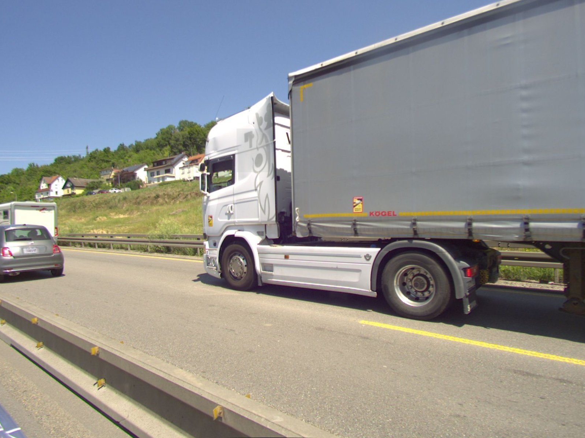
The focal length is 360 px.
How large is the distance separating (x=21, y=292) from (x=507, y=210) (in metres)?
9.47

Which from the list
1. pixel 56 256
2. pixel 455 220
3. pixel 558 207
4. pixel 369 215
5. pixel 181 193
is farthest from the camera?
pixel 181 193

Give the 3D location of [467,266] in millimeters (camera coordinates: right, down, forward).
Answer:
(2280, 601, 4907)

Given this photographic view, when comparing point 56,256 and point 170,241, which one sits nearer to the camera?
point 56,256

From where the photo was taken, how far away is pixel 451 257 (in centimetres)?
506

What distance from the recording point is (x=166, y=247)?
52.6 feet

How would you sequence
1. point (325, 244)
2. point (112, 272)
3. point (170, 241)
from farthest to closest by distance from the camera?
1. point (170, 241)
2. point (112, 272)
3. point (325, 244)

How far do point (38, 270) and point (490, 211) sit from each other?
30.1ft

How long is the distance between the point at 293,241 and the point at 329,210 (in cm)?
92

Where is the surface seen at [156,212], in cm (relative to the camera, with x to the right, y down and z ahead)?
(-2393, -116, 6296)

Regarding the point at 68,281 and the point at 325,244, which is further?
the point at 68,281

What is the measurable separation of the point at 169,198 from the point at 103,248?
53.0 m

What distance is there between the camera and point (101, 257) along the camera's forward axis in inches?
662

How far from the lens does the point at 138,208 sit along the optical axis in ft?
242

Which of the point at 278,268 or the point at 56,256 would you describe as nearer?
the point at 278,268

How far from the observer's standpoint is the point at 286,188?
679 centimetres

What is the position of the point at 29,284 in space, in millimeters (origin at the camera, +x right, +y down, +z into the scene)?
(-6663, 1613, 8909)

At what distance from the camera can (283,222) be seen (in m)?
6.85

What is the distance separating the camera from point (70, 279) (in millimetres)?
9147

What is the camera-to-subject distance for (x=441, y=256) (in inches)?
199

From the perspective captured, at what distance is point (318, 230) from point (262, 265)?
150 centimetres

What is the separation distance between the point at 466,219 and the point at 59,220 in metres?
21.3

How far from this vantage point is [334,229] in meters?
6.21
